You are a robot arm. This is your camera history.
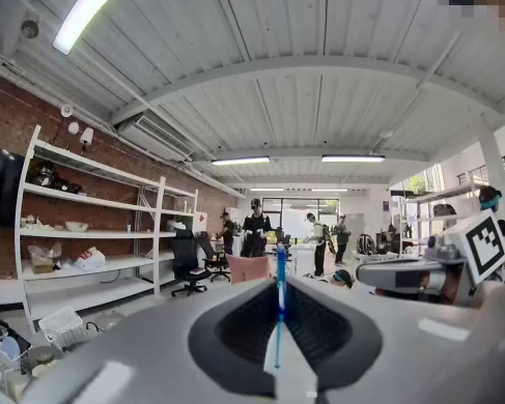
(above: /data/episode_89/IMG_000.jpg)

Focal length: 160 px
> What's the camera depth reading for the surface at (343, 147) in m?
2.66 m
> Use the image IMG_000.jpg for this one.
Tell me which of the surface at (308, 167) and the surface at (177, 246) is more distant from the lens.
the surface at (308, 167)
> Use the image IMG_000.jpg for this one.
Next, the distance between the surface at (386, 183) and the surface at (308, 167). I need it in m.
2.61 m
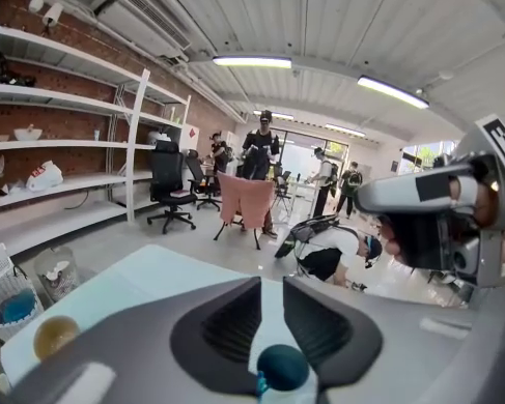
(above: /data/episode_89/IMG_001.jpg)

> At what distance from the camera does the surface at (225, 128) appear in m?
5.17 m
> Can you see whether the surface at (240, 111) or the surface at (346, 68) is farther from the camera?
the surface at (240, 111)
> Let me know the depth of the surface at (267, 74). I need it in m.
2.67 m
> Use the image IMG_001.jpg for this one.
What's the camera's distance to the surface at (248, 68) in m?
2.58 m
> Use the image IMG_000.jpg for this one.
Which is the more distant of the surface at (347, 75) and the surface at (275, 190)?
the surface at (275, 190)
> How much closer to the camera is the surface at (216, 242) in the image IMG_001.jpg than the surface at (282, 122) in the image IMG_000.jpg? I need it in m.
0.36 m
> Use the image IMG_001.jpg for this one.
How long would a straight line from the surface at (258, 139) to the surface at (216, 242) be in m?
1.47 m
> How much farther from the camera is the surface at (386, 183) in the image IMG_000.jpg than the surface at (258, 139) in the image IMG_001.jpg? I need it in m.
1.63 m
